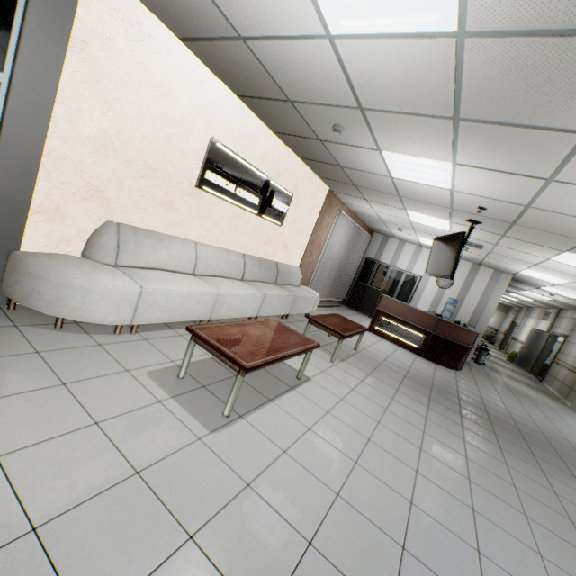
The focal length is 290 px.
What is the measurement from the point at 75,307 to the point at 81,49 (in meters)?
2.41

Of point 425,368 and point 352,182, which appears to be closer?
point 352,182

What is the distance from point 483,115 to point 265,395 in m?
3.41

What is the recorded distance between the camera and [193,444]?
6.93 feet

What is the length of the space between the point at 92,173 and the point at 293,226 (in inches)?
172

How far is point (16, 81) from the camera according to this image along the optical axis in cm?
240

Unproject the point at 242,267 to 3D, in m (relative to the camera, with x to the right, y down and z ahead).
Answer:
(-0.86, -0.38, 5.43)

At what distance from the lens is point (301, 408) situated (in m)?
3.13

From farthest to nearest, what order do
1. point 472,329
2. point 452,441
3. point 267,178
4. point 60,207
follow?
point 472,329 > point 267,178 > point 452,441 > point 60,207

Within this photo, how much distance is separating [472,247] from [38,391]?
893cm

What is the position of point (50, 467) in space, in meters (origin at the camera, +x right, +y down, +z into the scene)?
(-1.31, 0.99, 1.59)

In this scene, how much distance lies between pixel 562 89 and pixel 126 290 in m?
4.01

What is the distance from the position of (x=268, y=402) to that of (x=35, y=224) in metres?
2.97

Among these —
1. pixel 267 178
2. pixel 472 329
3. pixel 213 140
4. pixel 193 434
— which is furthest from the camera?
pixel 472 329

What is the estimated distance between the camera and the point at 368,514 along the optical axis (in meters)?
2.09

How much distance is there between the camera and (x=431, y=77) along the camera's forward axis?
7.81ft

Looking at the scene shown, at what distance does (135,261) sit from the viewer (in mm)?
3588

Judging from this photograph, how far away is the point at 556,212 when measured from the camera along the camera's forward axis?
395 cm

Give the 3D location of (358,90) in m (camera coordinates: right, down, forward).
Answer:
(0.72, -2.01, 2.92)

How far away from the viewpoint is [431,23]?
6.27 feet

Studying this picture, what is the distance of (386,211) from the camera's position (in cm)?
754

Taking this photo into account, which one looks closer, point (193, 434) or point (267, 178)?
point (193, 434)

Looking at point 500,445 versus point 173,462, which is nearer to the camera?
point 173,462
